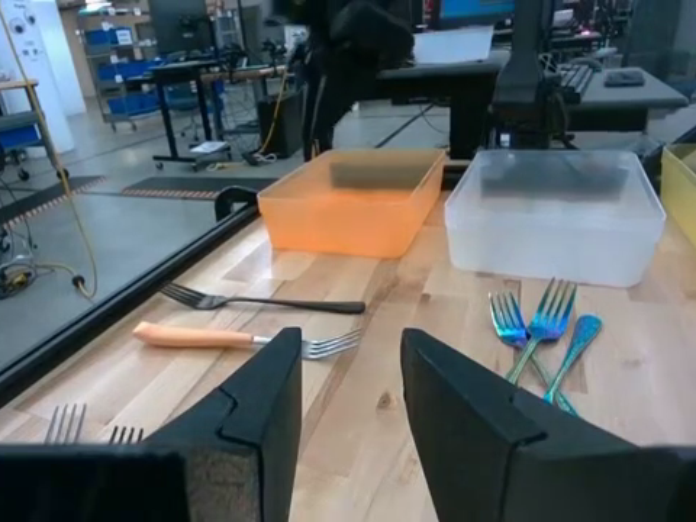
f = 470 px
Q1. gripper has to go right for the blue fork seen at (x=503, y=305)? Answer yes or no.
A1. Yes

Q2. Compute the distance from the fingertips to the orange tray seen at (x=350, y=208). Report lengths in inches. Tell me briefly.
A2. Around 16.2 inches, I'd say.

Q3. After going 20 inches forward, am I still short of the blue fork seen at (x=503, y=305)? Answer yes or no.
A3. No

